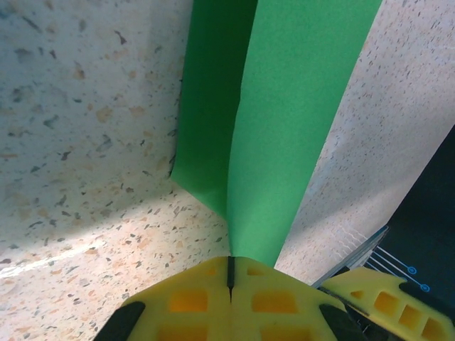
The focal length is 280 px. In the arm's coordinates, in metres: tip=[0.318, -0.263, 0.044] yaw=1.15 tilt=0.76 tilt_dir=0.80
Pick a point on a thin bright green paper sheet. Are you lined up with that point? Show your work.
Thin bright green paper sheet: at (307, 42)
Spot straight below the gripper: (177, 215)
Gap right in the image ~ 0.061 m
Gap up in the image ~ 0.056 m
Image right, in the arm's axes = (cos(yaw), sin(yaw)) = (cos(1.15), sin(1.15)) = (0.408, 0.913)
Image up, in the arm's axes = (-sin(yaw), cos(yaw)) = (-0.913, 0.408)
Move = gap right * image right + gap up * image up = 0.061 * (0.408, 0.913) + 0.056 * (-0.913, 0.408) = (-0.026, 0.079) m
Target = tip + move = (0.318, -0.263) + (-0.026, 0.079) = (0.292, -0.184) m
Length of the move = sqrt((-0.026)**2 + 0.079**2) = 0.083 m
Lined up (within 0.02 m)? 0.083 >= 0.02, so no
